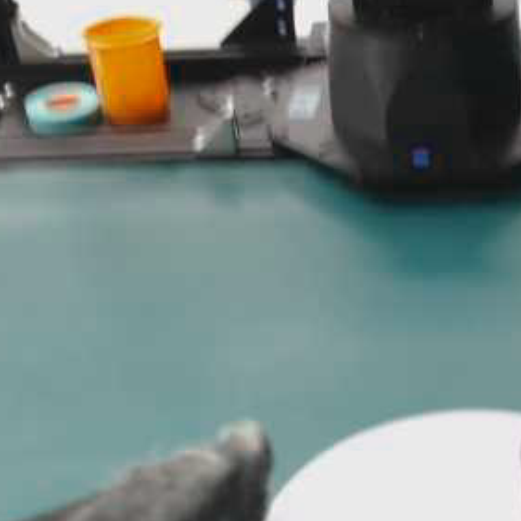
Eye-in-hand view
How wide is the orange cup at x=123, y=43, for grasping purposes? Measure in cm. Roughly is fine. 5
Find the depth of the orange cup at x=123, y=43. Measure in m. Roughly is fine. 0.84
